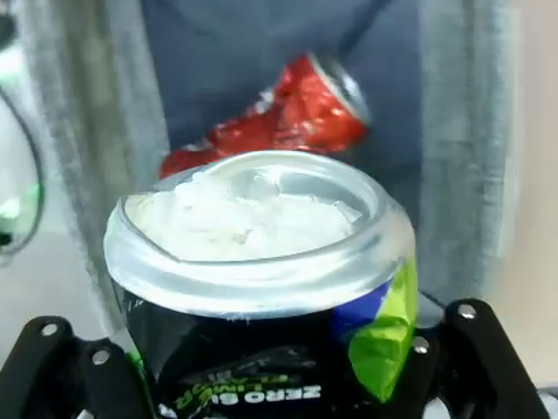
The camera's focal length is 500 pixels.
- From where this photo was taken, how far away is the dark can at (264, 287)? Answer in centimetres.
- ~9.7 centimetres.
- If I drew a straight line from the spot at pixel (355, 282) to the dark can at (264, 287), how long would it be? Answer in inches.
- ~0.7 inches.
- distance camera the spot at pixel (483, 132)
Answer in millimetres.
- ~226 millimetres.
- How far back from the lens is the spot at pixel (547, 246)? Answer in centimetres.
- ~30.6 centimetres.
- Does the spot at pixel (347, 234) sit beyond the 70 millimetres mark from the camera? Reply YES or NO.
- YES.
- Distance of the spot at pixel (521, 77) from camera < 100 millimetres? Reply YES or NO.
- NO.
